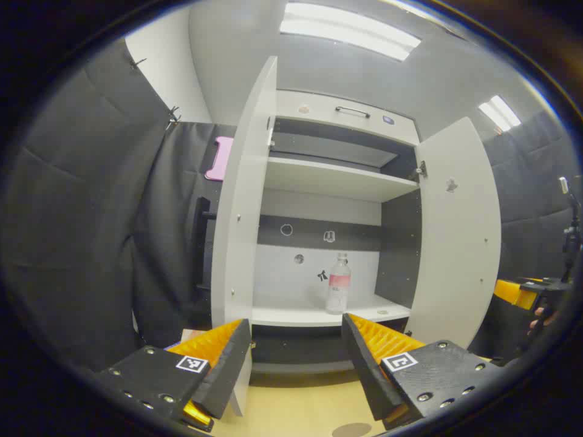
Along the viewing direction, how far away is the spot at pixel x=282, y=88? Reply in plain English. Along the camera's viewing axis, the spot at pixel x=282, y=88 is 0.546 m out.
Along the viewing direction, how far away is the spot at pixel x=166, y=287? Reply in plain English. Along the camera's viewing axis, the spot at pixel x=166, y=287 is 0.792 m out.
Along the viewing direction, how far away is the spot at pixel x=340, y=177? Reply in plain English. Along the camera's viewing axis, the spot at pixel x=340, y=177 is 0.563 m out.
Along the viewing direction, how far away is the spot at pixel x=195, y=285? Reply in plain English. Along the camera's viewing axis, the spot at pixel x=195, y=285 is 0.821 m out.
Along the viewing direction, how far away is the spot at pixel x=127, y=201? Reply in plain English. Along the camera's viewing axis, the spot at pixel x=127, y=201 is 0.721 m out.
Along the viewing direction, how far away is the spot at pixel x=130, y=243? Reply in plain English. Along the camera's viewing axis, the spot at pixel x=130, y=243 is 0.763 m out.
